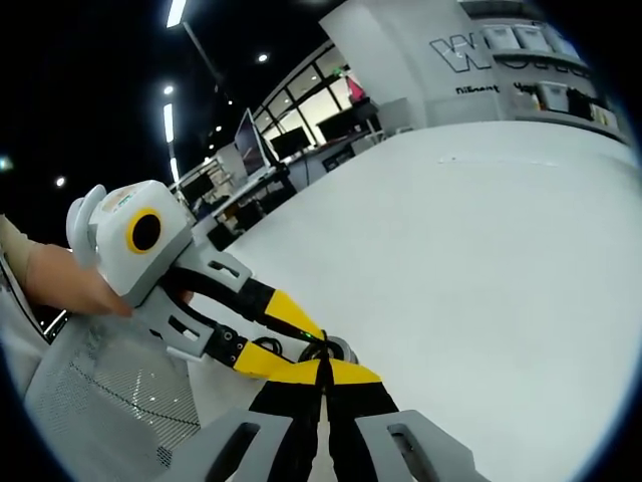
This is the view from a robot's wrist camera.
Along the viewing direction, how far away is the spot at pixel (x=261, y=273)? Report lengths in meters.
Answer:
0.329
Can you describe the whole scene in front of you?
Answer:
A large white table fills much of the view, with a hand-held gripper on the left reaching toward your own gripper's fingers at the bottom. Behind the table are desks with monitors, a white wall with dark lettering, and shelves holding containers. The ceiling is dark with bright lights.
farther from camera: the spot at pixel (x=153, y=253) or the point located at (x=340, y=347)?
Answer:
point located at (x=340, y=347)
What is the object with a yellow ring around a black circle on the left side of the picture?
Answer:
It is a white and grey hand-held gripper with yellow-tipped jaws.
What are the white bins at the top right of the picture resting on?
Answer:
The white bins are on a shelf against the wall.
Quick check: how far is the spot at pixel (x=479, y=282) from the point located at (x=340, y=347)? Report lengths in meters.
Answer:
0.122
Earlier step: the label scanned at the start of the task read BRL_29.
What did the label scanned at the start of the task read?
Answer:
BRL_29
